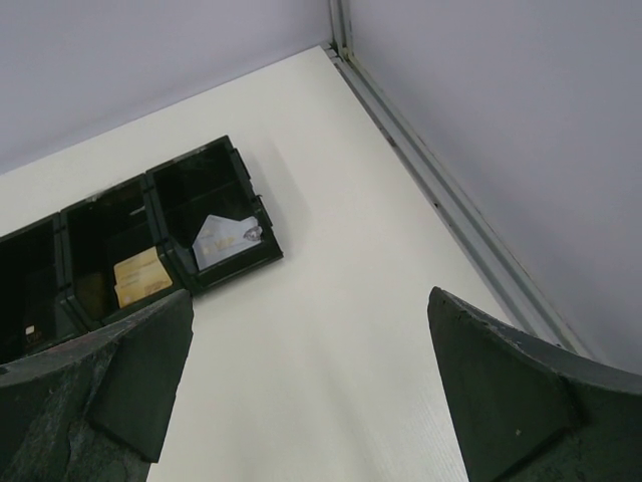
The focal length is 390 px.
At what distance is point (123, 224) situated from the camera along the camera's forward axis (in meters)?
0.557

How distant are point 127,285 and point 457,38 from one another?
0.498m

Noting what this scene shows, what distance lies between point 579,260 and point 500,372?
14.34 inches

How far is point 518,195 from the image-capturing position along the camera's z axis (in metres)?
0.436

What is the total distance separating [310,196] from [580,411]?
500mm

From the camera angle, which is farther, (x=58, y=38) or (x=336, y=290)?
(x=58, y=38)

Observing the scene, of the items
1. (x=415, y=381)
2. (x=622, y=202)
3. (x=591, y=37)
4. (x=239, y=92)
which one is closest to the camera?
(x=591, y=37)

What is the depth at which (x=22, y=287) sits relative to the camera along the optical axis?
53.6 centimetres

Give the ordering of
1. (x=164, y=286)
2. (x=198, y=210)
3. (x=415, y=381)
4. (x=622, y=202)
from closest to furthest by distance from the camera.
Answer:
(x=622, y=202) → (x=415, y=381) → (x=164, y=286) → (x=198, y=210)

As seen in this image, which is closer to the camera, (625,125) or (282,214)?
(625,125)

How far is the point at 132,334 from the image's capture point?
9.9cm

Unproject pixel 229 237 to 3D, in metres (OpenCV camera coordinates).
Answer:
(-0.122, -0.009, 0.524)

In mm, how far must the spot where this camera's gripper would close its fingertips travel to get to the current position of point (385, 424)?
301

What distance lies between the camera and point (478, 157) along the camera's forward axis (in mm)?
477

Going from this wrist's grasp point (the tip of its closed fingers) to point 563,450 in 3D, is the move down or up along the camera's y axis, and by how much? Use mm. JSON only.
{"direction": "down", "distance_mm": 17}

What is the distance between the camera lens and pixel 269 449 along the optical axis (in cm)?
39.9

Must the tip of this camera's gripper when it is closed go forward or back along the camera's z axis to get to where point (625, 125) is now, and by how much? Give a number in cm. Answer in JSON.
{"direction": "forward", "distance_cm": 13.2}

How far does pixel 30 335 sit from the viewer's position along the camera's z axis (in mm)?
500

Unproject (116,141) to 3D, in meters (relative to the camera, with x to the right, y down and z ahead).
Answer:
(-0.357, -0.180, 0.682)

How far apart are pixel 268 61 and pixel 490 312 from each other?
0.587 m

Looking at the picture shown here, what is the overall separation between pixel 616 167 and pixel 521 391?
30.2 centimetres

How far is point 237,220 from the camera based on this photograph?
1.782 ft

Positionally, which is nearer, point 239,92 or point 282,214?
point 282,214

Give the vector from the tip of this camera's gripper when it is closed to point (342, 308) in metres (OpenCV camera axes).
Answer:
(0.029, 0.055, 0.313)

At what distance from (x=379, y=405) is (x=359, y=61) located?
0.571 meters

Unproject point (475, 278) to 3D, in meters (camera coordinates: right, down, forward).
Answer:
(0.179, 0.040, 0.453)

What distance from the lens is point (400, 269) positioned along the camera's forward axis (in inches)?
18.71
